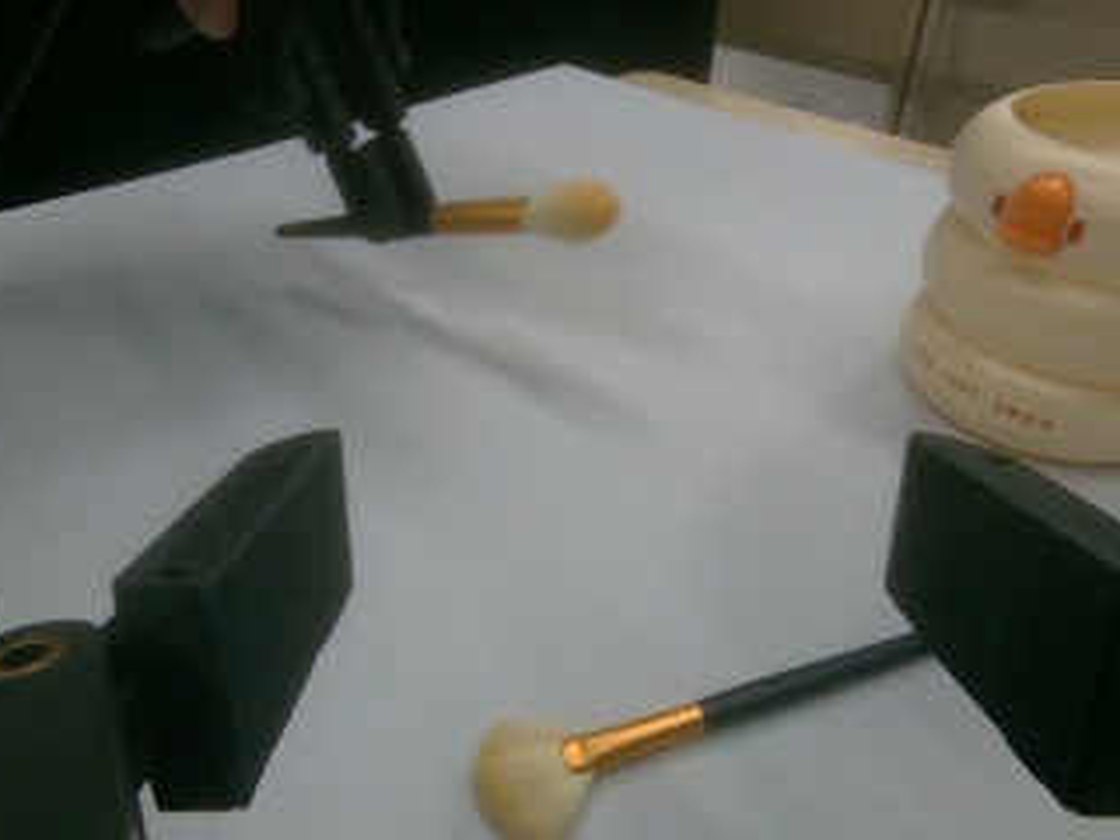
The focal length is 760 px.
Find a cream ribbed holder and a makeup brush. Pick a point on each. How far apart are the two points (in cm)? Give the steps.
Cream ribbed holder: at (1104, 295), depth: about 21.5 cm
Makeup brush: at (540, 761), depth: about 17.3 cm
Gap across the image: about 19.6 cm
Depth gap = 21.5 - 17.3 = 4.2 cm
Distance = sqrt(gap across the image^2 + depth gap^2) = sqrt(19.6^2 + 4.2^2) = 20.0 cm
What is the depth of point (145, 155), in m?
0.79
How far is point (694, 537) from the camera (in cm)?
23.6
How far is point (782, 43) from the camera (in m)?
1.68
